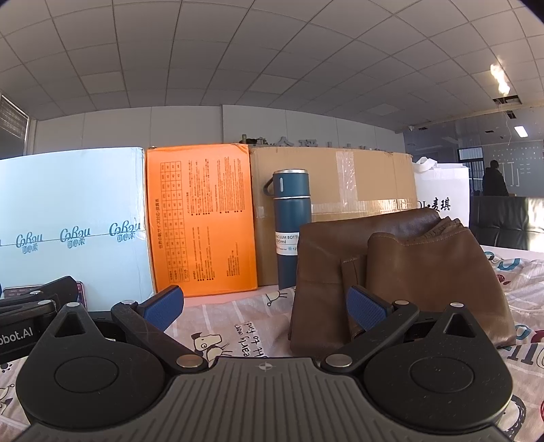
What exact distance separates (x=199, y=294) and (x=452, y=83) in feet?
13.265

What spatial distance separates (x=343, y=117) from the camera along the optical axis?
4.255 m

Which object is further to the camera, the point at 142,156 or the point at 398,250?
the point at 142,156

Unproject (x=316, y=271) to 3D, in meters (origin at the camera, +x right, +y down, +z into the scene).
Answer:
(0.060, 0.050, 0.275)

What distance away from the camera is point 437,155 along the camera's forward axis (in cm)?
437.6

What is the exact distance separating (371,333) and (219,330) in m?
0.267

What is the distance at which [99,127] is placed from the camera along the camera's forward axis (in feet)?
10.194

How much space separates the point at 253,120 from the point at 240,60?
141.9cm

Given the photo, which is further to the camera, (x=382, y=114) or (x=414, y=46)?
(x=382, y=114)

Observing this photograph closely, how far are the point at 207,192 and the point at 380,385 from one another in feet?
1.471

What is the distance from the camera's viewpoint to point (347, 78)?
9.315ft

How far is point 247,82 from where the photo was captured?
3008 millimetres

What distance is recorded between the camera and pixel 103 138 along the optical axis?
3154mm

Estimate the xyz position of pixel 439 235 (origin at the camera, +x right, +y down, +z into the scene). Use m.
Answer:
(0.211, 0.010, 0.247)

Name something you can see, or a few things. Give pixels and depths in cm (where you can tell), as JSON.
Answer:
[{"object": "cardboard box", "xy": [340, 190], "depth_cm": 51.8}, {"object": "folded brown leather garment", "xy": [408, 272], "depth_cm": 22.5}, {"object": "blue vacuum bottle", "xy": [292, 231]}, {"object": "patterned cloth", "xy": [238, 326]}]

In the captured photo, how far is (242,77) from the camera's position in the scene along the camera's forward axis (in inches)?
112.64

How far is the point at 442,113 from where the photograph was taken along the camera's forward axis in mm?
3429

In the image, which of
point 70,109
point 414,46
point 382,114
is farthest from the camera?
point 382,114
